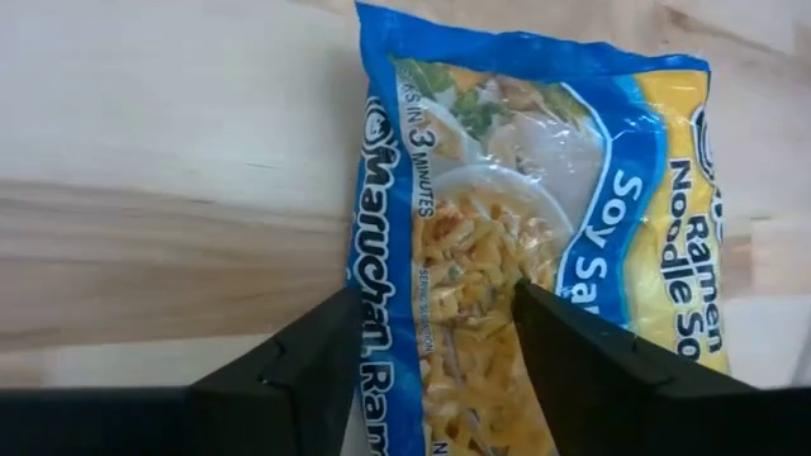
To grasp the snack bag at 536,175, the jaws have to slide right.
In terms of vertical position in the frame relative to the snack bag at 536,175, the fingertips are further down.
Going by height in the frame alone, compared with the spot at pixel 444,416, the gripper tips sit higher.
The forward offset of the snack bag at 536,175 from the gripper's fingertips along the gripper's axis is 6 millimetres.
